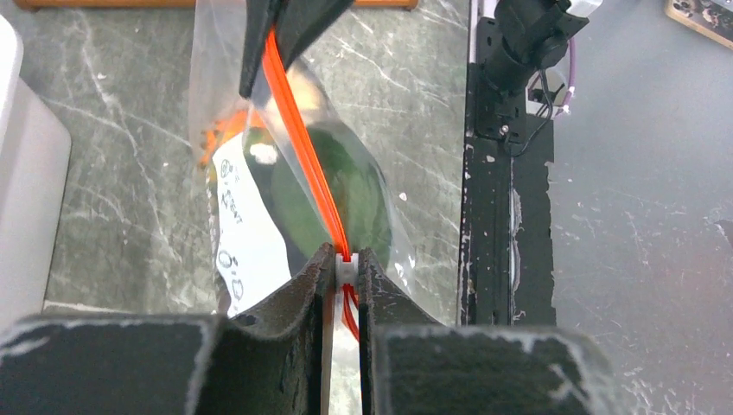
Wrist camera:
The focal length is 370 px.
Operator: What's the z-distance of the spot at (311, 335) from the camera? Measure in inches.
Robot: 2.6
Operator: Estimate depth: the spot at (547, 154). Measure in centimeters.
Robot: 49.3
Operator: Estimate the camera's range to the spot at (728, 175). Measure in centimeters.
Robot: 53.0
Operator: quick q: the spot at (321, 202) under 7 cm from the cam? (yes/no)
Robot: No
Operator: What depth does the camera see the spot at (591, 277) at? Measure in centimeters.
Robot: 44.7
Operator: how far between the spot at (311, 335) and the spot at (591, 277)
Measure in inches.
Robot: 18.8
